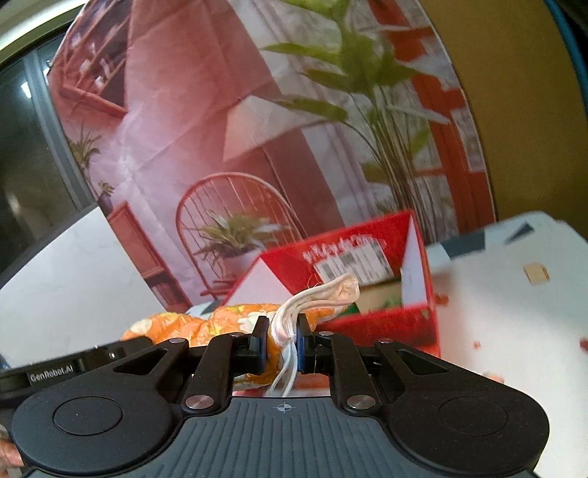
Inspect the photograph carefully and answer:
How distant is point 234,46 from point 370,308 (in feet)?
2.154

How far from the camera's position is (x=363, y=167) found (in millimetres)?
600

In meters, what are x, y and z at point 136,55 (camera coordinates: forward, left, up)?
(0.570, 0.438, 0.605)

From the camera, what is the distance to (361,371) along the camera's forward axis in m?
0.070

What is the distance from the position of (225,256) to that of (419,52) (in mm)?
785

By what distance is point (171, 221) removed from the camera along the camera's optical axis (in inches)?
33.87

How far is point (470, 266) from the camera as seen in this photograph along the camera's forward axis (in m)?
0.399

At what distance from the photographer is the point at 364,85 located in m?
0.493

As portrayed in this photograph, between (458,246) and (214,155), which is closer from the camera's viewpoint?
(458,246)

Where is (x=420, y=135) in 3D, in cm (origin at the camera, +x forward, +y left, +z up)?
(51.0, -30.3, 26.9)

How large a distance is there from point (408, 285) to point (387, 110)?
389 mm

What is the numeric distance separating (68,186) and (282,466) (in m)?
1.633

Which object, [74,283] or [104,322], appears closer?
[74,283]

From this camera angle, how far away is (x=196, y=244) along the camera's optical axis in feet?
2.876

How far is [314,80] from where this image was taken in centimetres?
52.1

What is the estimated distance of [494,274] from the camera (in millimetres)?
349

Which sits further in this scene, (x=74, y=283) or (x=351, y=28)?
(x=74, y=283)
